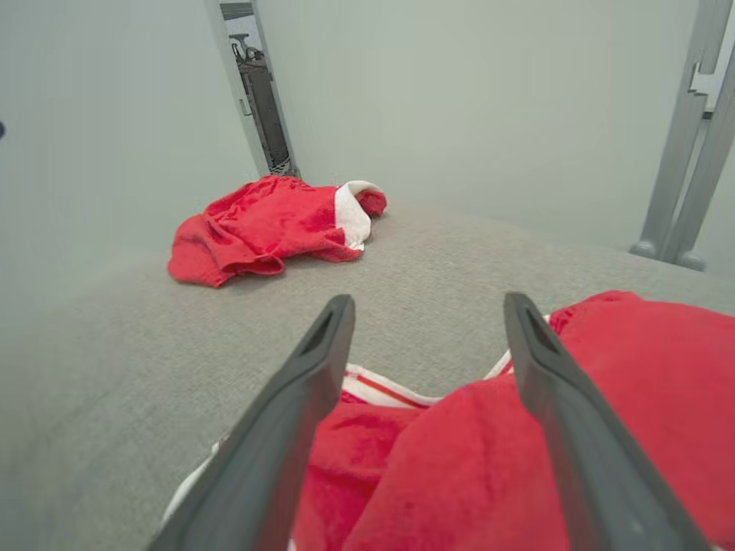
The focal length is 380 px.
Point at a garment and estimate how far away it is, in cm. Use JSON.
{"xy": [283, 219], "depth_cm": 41.3}
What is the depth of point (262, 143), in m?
0.902
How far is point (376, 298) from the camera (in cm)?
32.2
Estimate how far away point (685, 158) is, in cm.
53.1
